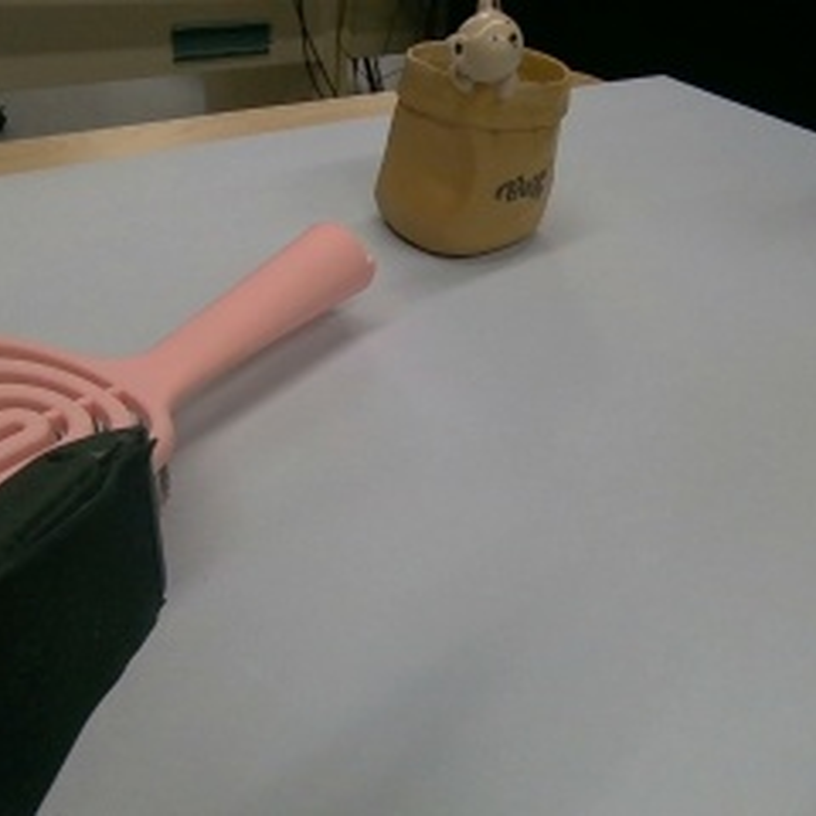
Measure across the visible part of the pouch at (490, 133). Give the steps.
Actual size ≈ 7.3 cm
Opposite edges: (395, 112), (554, 148)
Apparent size = √((554 − 395)² + (148 − 112)²) = 163 px
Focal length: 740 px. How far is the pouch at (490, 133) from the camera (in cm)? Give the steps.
Distance = focal length × actual size ÷ apparent size = 740 × 7.3 ÷ 163 = 33.1 cm
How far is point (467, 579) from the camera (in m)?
0.199
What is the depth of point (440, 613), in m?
0.189
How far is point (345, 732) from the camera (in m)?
0.162
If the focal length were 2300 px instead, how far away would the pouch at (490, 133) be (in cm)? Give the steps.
Distance = focal length × actual size ÷ apparent size = 2300 × 7.3 ÷ 163 = 103.0 cm
